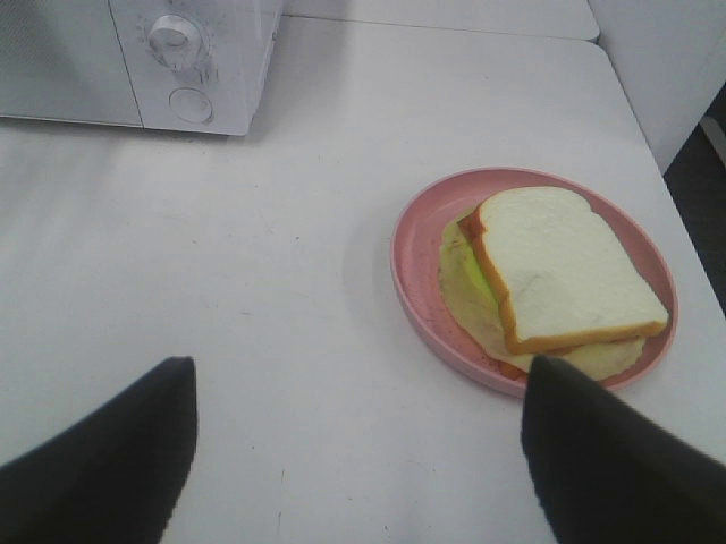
Q: Check: the pink plate at [414, 255] lies to the left of the end effector? Return JSON.
A: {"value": false}
Q: How far away along the pointing direction is the sandwich at [556, 278] from the gripper fingertips? Give it in m. Return JSON.
A: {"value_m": 0.251}
Q: If the gripper moves 0.2 meters in the direction it points, is it still short of the pink plate at [414, 255], or not? Return JSON.
A: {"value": true}
Q: Please report the left/right offset of the sandwich at [556, 278] from the gripper. Give it in m. Return JSON. Count right as positive.
A: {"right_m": 0.137}
